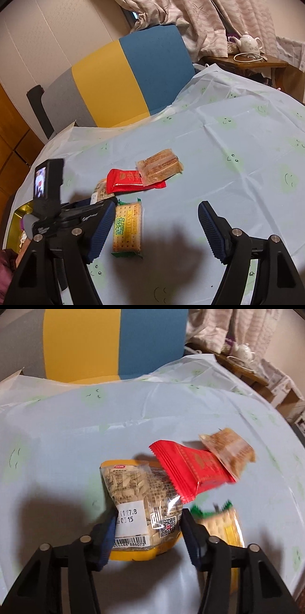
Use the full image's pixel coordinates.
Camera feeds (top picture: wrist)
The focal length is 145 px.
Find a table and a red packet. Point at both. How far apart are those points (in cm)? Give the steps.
Table: pixel (240, 145), depth ≈ 26.9 cm
Red packet: pixel (132, 180), depth ≈ 28.0 cm
Offset in the image plane ≈ 23.7 cm
Depth offset = 28.0 - 26.9 = 1.1 cm
Total distance = sqrt(offset in the image plane^2 + depth offset^2) = sqrt(23.7^2 + 1.1^2) = 23.7 cm
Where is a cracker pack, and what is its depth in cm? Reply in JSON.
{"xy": [128, 229], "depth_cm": 22.0}
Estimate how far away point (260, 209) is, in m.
0.177
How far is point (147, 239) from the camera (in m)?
0.215
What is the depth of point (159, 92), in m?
0.836
